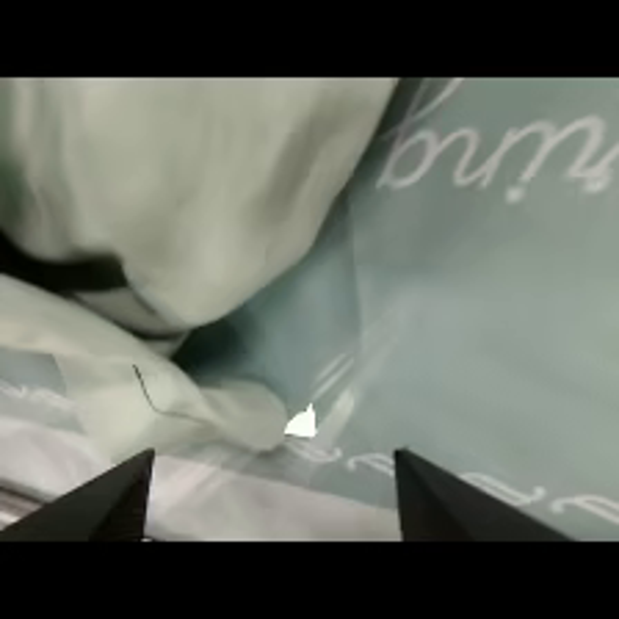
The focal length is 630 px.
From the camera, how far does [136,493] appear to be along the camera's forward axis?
17.5 centimetres

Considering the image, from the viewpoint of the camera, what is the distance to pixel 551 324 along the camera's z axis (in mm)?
192

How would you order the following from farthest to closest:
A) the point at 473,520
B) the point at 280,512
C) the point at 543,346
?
the point at 280,512 → the point at 543,346 → the point at 473,520

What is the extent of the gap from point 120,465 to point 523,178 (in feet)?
0.458

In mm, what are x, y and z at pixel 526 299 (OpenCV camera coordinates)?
(78, -13, 193)

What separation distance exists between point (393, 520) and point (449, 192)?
13.6 cm

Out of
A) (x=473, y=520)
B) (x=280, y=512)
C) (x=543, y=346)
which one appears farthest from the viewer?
(x=280, y=512)

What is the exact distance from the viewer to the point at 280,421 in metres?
0.260

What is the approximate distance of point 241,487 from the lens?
299 mm

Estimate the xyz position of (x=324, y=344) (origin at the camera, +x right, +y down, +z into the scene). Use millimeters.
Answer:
(21, 0, 238)

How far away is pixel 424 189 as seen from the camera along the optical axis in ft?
0.637

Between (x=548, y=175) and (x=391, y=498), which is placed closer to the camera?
(x=548, y=175)

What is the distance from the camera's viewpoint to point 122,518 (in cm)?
16.5

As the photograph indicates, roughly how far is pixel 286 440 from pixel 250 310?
60 mm

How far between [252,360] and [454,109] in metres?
0.123

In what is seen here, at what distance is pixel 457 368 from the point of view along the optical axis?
0.214 metres

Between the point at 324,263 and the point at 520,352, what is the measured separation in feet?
0.233

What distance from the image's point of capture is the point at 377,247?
0.690ft

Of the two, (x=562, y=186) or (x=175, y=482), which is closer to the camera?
(x=562, y=186)

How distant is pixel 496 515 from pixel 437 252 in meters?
0.088

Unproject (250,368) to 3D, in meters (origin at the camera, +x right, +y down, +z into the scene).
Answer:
(-0.008, 0.010, 0.263)

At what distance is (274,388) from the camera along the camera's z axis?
261 mm
